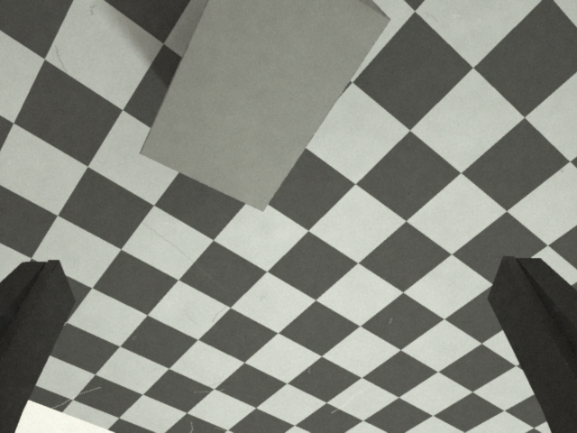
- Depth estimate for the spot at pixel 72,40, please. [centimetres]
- Approximately 18.1 cm
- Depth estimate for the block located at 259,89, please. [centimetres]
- Approximately 13.7 cm
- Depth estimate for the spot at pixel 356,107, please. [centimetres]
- Approximately 19.9 cm
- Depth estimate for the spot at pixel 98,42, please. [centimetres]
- Approximately 18.2 cm
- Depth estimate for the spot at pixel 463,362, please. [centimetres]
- Approximately 29.7 cm
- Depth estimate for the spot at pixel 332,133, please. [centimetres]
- Approximately 20.6 cm
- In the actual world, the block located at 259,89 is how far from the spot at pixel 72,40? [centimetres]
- Approximately 9.5 cm
